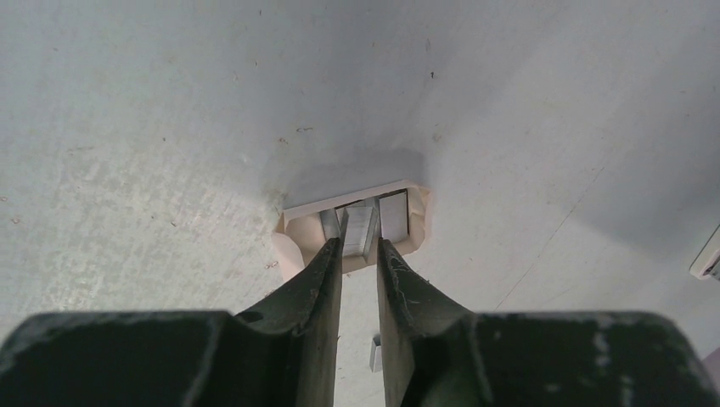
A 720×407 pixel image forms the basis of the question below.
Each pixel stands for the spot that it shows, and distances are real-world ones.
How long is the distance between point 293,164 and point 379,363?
0.15 meters

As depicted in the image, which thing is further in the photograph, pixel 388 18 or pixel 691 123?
pixel 691 123

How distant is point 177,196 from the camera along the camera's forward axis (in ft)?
0.43

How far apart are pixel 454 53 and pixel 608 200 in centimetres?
14.7

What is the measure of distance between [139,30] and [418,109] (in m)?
0.10

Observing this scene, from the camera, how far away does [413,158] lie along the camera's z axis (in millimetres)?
154

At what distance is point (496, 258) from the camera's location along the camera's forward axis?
0.21 metres

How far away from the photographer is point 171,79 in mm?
110

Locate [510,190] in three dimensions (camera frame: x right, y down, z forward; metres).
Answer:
(0.075, -0.007, 0.183)

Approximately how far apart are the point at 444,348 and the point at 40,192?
0.448ft

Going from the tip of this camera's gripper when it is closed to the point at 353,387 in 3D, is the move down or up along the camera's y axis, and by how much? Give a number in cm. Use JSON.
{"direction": "down", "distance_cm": 10.1}

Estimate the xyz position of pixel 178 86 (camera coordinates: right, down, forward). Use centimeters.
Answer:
(-5.7, -3.7, 11.2)

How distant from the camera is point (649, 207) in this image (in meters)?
0.23

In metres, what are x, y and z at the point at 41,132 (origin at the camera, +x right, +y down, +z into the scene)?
(-0.095, -0.021, 0.107)

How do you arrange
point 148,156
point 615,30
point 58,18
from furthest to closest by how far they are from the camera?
point 615,30 > point 148,156 > point 58,18

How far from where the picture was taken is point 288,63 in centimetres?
11.9

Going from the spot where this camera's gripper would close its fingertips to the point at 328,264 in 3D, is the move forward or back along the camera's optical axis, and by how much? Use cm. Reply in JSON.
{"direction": "back", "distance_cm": 3.8}

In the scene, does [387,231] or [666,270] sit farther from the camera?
[666,270]

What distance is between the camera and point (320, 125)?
0.13 meters

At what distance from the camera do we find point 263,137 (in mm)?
129

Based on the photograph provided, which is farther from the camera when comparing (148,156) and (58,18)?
(148,156)

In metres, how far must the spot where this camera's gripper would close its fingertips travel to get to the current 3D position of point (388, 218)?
0.02

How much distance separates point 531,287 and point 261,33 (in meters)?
0.22

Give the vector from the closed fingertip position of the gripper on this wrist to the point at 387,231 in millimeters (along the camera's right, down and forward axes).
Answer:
(13, -6, 12)

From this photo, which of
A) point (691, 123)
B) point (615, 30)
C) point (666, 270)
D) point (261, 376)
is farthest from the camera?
point (666, 270)

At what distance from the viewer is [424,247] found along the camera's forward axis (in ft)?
0.61

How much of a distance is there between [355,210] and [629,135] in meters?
0.15
